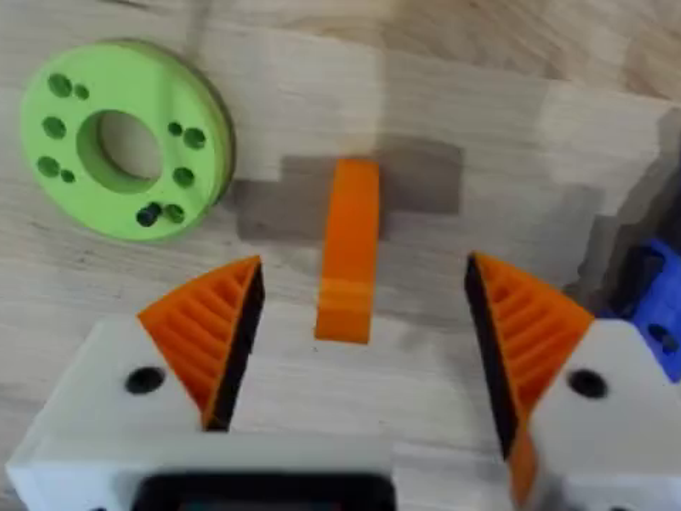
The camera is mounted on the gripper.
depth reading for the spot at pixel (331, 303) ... 18 centimeters.
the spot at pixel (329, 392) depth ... 31 centimeters.
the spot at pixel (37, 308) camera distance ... 30 centimeters.
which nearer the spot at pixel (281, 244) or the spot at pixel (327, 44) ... The spot at pixel (327, 44).
